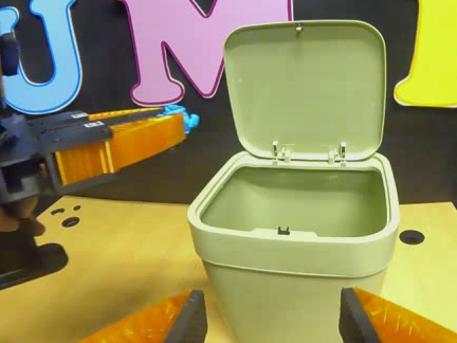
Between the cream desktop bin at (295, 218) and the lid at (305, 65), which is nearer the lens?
lid
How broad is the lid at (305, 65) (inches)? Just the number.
7.3
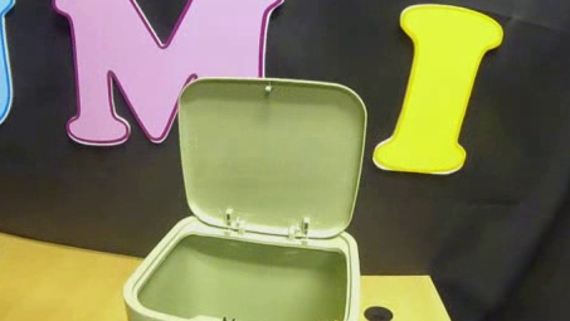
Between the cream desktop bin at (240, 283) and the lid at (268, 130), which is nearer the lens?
lid
